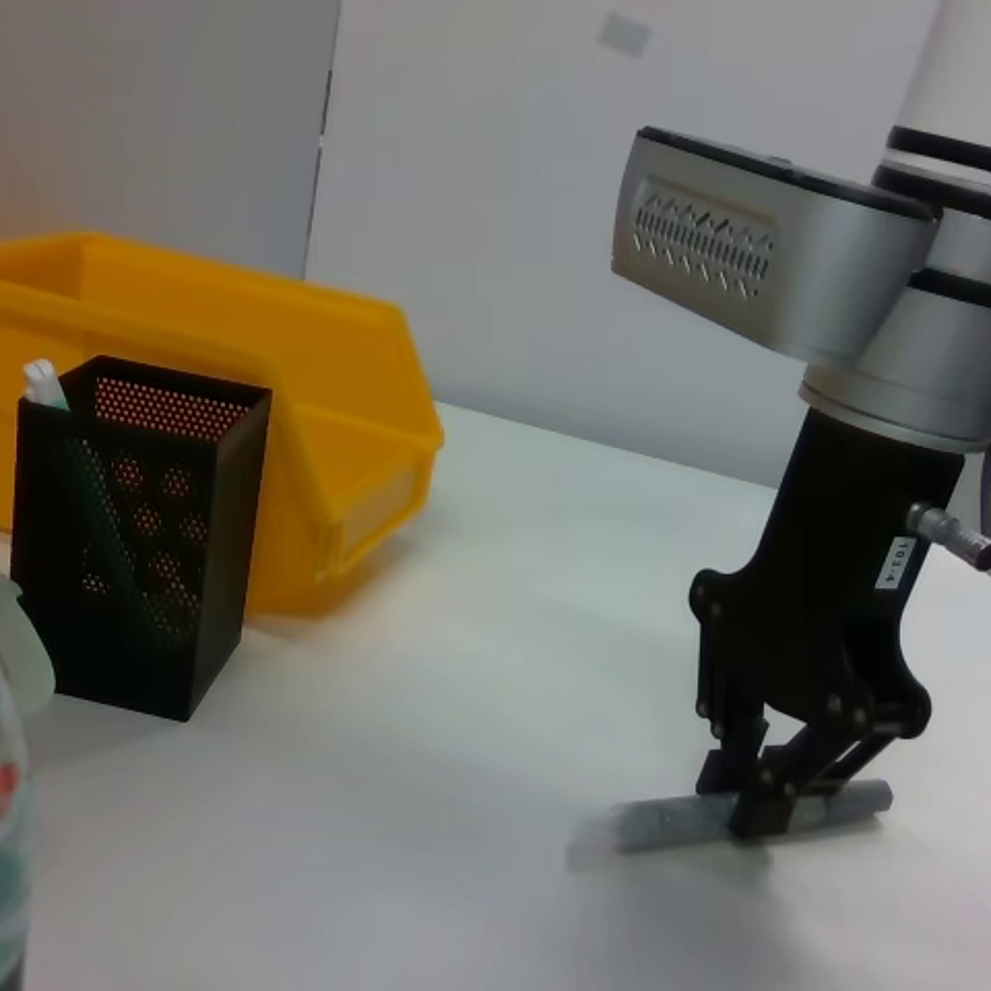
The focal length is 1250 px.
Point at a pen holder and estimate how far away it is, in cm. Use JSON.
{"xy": [137, 484], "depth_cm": 42.8}
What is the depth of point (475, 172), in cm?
87.6
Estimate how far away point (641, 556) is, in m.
0.68
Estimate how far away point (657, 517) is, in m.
0.75
